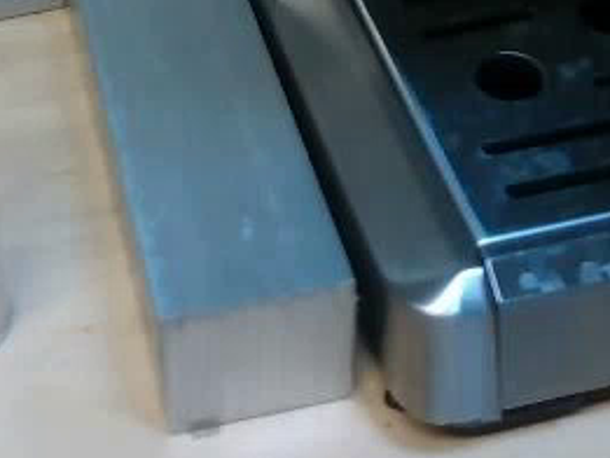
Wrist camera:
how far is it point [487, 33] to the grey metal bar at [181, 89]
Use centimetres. It comes to 8.7 cm.
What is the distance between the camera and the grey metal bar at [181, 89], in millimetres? It's 397 mm away.
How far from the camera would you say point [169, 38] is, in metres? Roughly 0.411 m from the viewpoint.
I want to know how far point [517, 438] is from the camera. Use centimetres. I'd say 38.3 cm.
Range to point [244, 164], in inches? Looks like 14.9 in.
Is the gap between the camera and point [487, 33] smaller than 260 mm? No
